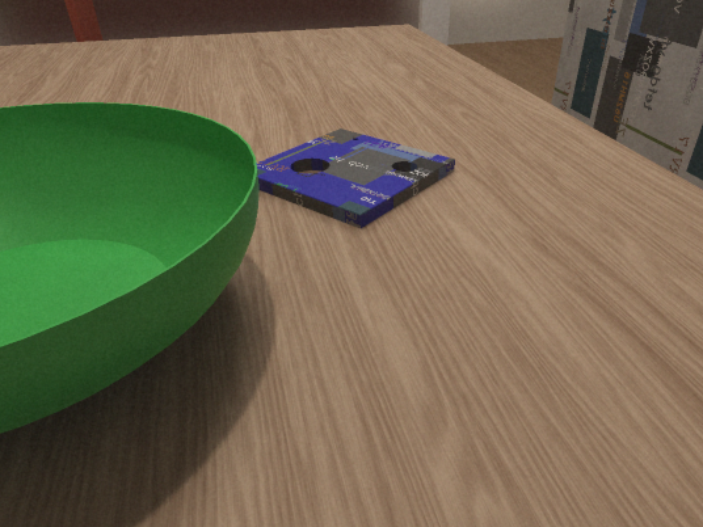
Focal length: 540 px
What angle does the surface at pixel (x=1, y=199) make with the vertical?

50°

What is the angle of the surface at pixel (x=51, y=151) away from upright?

25°

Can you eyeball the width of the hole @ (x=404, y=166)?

0.018 m

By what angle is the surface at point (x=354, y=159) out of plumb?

90°

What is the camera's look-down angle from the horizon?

33°

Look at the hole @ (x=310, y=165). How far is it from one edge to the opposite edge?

0.027 m

